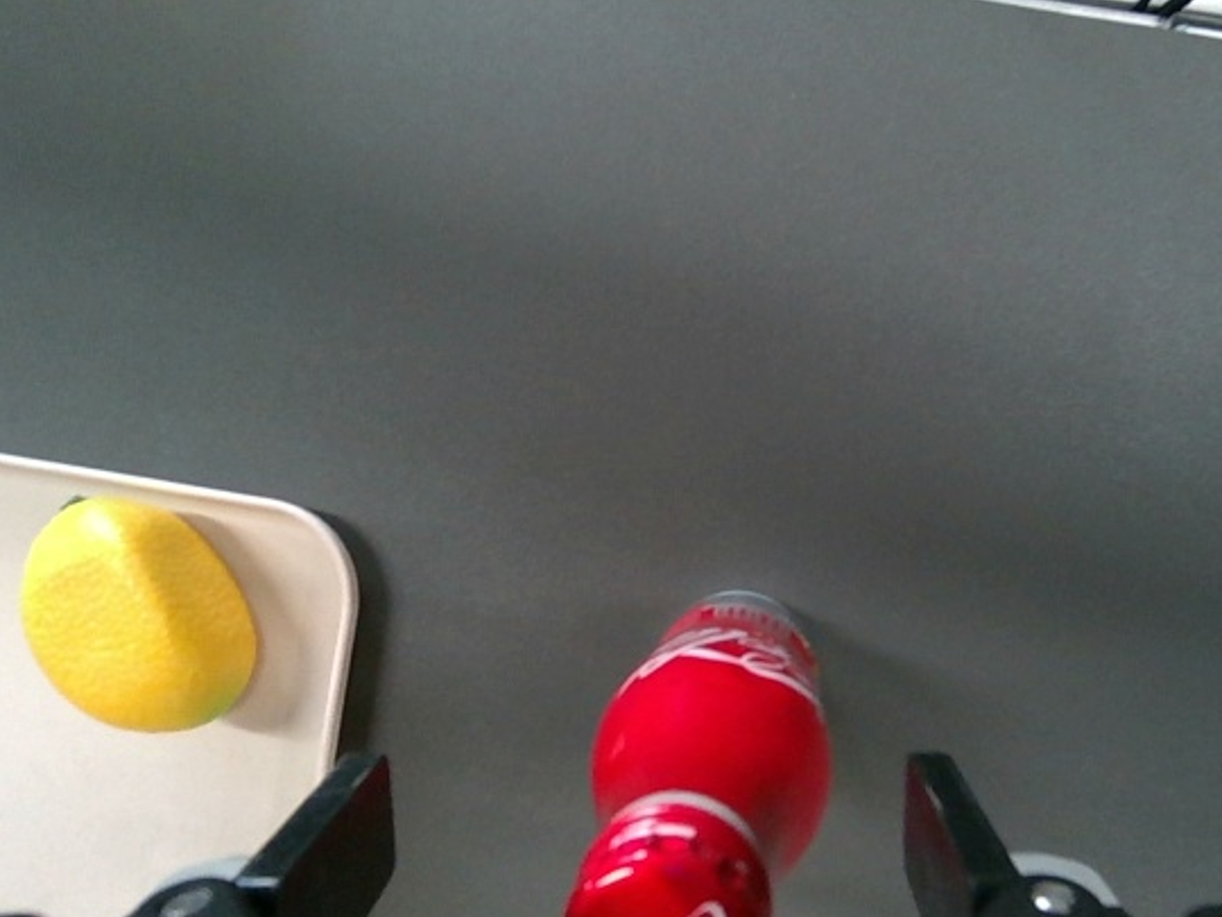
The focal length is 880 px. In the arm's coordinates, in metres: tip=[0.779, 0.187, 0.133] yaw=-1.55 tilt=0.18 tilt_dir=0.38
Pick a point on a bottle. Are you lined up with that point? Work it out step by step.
Bottle: at (704, 798)
Where the gripper would land: (639, 769)
Gap right in the picture ≈ 0.013 m
Gap up in the picture ≈ 0.003 m
Picture right, in the arm's axes = (cos(yaw), sin(yaw)) = (cos(-1.55), sin(-1.55)) = (0.021, -1.000)
Picture up, in the arm's axes = (-sin(yaw), cos(yaw)) = (1.000, 0.021)
Move = gap right × picture right + gap up × picture up = 0.013 × (0.021, -1.000) + 0.003 × (1.000, 0.021) = (0.003, -0.013) m
New position = tip + move = (0.779, 0.187) + (0.003, -0.013) = (0.782, 0.174) m
Distance to move = √(0.003² + (-0.013)²) = 0.013 m
Lined up (within 0.02 m)? 0.013 < 0.02, so yes
